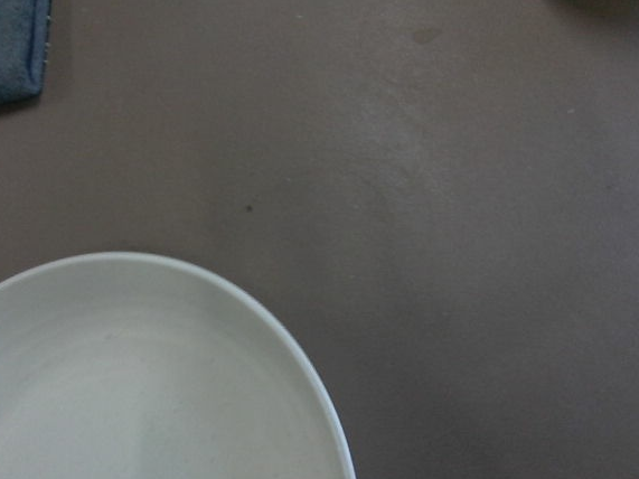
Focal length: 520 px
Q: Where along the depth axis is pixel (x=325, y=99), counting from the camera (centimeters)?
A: 23.4 cm
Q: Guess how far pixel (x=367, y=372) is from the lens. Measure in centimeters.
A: 19.1 cm
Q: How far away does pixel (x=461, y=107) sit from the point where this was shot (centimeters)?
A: 22.1 cm
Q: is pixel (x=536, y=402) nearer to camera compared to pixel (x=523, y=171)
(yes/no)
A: yes
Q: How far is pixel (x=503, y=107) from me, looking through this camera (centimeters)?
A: 21.8 cm
